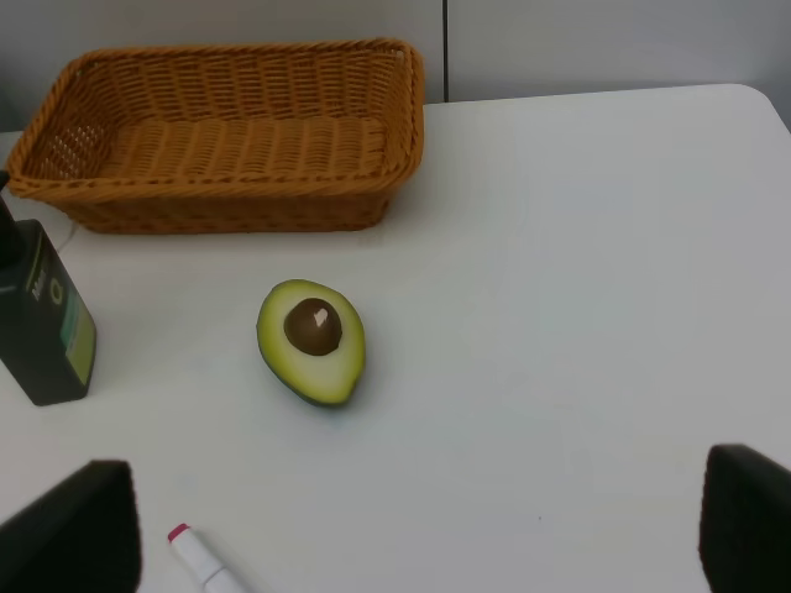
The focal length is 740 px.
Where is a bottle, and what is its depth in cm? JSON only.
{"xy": [47, 330], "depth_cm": 42.6}
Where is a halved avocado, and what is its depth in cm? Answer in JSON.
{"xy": [312, 334], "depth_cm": 44.1}
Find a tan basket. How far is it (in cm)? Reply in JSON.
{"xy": [273, 136], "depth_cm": 66.1}
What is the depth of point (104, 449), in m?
0.448
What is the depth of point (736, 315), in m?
0.486
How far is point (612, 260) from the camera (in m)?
0.529
